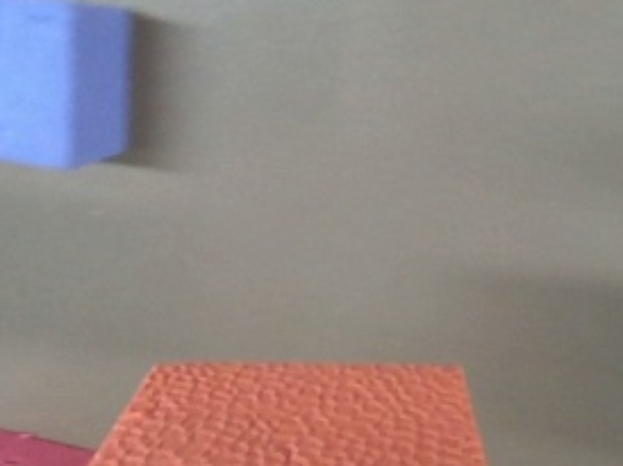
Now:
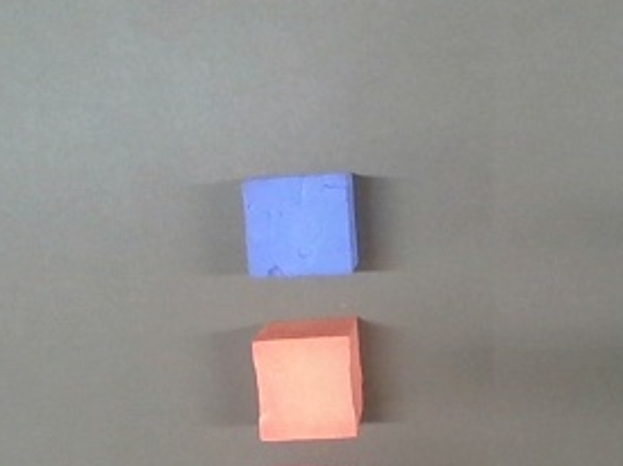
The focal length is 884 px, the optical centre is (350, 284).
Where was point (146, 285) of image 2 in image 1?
out of view
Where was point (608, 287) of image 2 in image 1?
[496, 256]
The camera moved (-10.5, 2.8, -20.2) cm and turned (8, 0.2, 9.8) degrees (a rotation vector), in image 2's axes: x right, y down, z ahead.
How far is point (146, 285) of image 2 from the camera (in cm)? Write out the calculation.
In image 1: out of view, so can't triangulate
Depth by eye ~ 59.0 cm
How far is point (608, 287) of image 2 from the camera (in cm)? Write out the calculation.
In image 1: (496, 256)
Lens distortion: small
Corrected for the turn = (496, 256) rotated by (-8, -0.2, -9.8) degrees = (497, 355)
Shift in x = 497 - 608 = -111 px
Pixels from centre = 497 - 350 = 147 px
Depth = (focal length * move right - pixels from centre * move ahead) / shift = (884 * (-10.5) - 147 * (-20.2)) / (-111) = (-9282 - (-2969.4)) / (-111) = -6312.6 / (-111) = 56.9 cm
